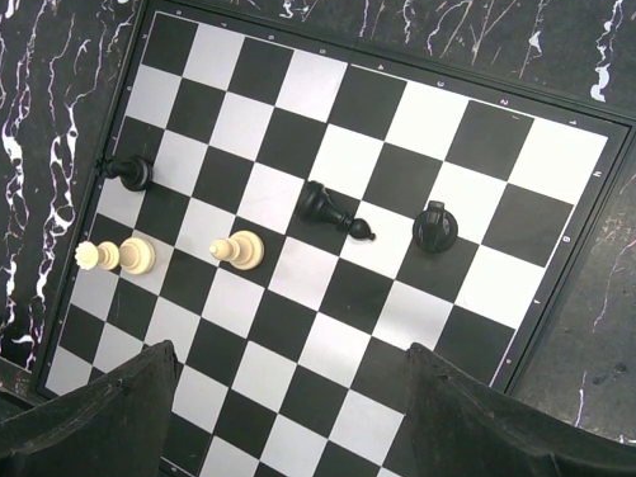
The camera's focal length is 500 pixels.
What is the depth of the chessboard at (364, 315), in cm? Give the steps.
Actual span ≈ 30.8 cm
Endpoints: (78, 233), (525, 361)
Apparent span = sqrt((525 - 78)^2 + (361 - 233)^2) = 465 px
Depth = focal length * actual span / apparent span = 500 * 30.8 / 465 = 33.1 cm
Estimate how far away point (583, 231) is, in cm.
25.3
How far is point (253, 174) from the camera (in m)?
0.313
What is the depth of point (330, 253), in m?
0.299
